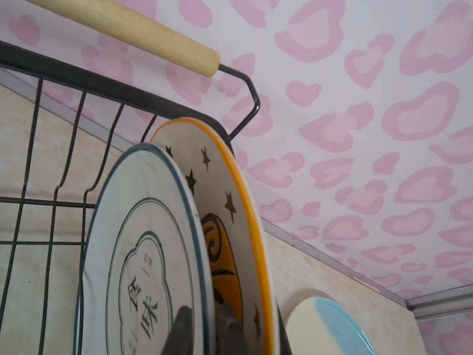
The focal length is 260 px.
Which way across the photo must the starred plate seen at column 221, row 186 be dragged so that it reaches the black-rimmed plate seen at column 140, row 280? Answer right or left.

left

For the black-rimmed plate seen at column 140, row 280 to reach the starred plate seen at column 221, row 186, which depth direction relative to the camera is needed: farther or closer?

closer

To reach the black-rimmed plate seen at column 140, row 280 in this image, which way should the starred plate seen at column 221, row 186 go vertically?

down

